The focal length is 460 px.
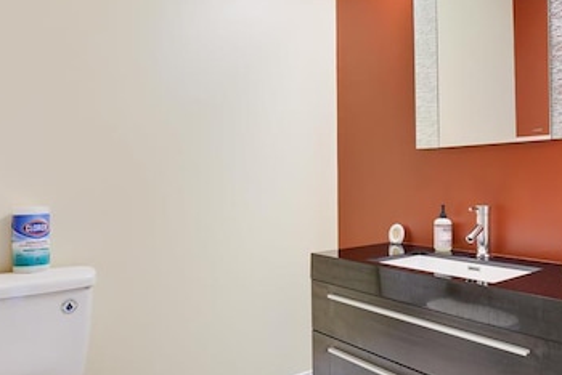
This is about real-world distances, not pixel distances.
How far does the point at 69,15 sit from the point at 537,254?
6.19 ft

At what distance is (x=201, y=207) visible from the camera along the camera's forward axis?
1993 millimetres

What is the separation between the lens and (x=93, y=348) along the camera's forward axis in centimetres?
176

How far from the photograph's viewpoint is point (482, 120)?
1734mm

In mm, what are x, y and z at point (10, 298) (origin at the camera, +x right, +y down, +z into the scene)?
(-800, 331, 1434)

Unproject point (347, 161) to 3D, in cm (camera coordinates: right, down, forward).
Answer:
(36, -14, 240)

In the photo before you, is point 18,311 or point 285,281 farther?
point 285,281

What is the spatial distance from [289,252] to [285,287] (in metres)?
0.17

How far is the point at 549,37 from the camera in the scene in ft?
4.93

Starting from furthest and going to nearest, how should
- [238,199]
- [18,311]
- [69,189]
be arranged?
[238,199], [69,189], [18,311]

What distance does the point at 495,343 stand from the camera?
47.7 inches

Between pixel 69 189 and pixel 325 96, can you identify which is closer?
pixel 69 189

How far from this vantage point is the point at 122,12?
1795 millimetres

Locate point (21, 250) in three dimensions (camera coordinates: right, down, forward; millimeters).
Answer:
(-835, 204, 1556)

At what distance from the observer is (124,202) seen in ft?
5.96

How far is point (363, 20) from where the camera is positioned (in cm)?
227

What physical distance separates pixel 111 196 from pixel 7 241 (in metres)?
0.36

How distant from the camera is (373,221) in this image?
2.27m

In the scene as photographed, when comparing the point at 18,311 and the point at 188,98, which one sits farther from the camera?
the point at 188,98

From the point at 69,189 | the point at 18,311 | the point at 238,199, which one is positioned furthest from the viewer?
the point at 238,199

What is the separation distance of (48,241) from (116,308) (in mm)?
373

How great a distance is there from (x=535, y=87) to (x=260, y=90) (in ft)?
3.80

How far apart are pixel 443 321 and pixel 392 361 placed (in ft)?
0.89
